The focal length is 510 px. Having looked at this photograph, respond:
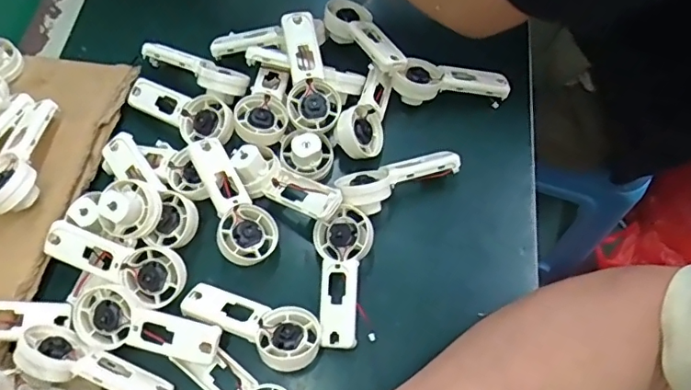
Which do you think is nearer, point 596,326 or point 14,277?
point 596,326

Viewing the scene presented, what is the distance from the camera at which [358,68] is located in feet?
1.359

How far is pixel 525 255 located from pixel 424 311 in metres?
0.086

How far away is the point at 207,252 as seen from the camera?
365 millimetres

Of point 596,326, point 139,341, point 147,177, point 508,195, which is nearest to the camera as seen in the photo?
point 596,326

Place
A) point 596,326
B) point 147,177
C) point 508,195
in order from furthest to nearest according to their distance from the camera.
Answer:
point 508,195 > point 147,177 > point 596,326

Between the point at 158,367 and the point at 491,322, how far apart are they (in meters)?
0.210

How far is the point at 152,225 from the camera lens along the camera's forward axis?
0.343 m

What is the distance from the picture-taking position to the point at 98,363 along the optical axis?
1.020 feet

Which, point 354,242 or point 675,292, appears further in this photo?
point 354,242

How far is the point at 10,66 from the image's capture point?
16.00 inches

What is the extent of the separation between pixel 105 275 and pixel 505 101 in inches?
12.85

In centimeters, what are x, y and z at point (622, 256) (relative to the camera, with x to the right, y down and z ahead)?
(50.6, 11.2, 93.5)

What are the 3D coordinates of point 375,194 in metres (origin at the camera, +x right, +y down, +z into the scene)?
(0.021, 0.000, 0.358)

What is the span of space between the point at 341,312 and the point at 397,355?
45 mm

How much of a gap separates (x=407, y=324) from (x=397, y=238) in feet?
0.203

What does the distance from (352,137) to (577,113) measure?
31.0 centimetres

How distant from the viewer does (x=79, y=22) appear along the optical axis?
17.79 inches

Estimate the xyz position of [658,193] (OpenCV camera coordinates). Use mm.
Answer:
(650, -3, 1063)

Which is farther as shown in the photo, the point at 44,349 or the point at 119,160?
the point at 119,160

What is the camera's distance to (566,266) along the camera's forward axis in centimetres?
96.4

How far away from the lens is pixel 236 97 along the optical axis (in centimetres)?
40.8

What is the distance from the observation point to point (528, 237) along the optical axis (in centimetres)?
37.4
